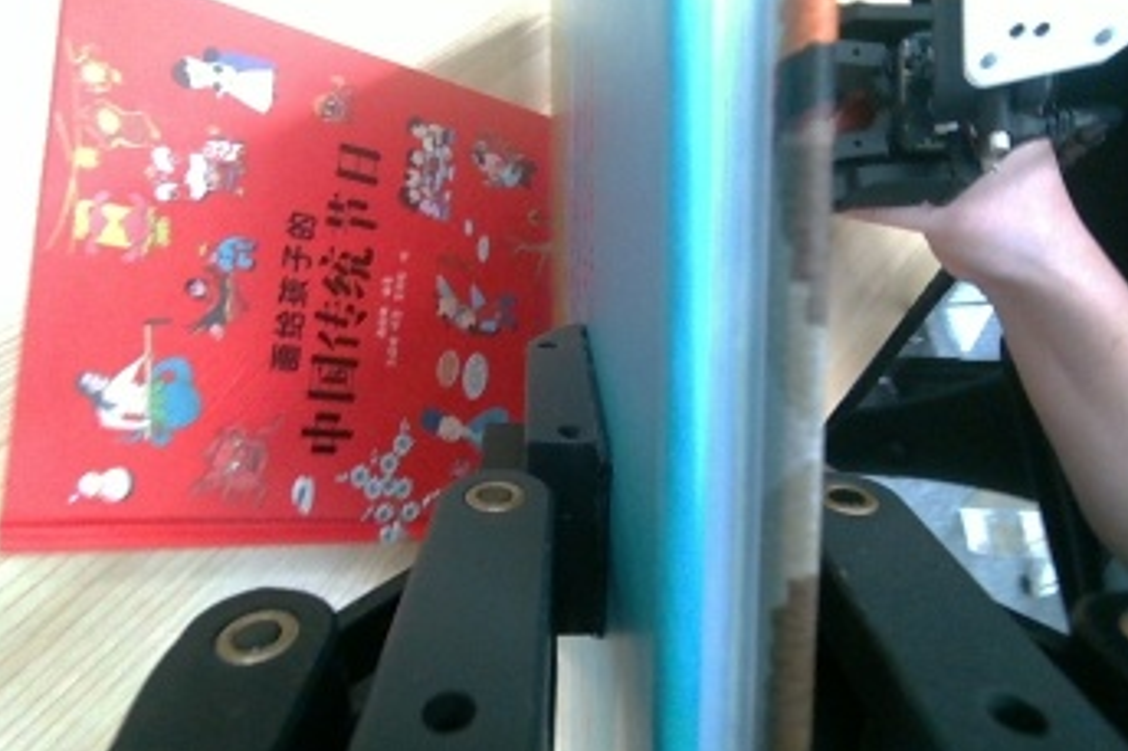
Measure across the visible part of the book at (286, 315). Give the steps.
Actual size ≈ 17.6 cm
Endpoints: (259, 543), (320, 39)
Size in pixels = √((320 − 259)² + (543 − 39)²) = 508 px
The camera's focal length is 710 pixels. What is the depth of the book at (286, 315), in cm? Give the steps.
Depth = focal length × actual size / size in pixels = 710 × 17.6 / 508 = 24.6 cm
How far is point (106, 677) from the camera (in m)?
0.226
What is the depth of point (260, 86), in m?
0.239
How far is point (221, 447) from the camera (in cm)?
23.4
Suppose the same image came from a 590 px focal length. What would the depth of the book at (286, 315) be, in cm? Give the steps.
Depth = focal length × actual size / size in pixels = 590 × 17.6 / 508 = 20.4 cm
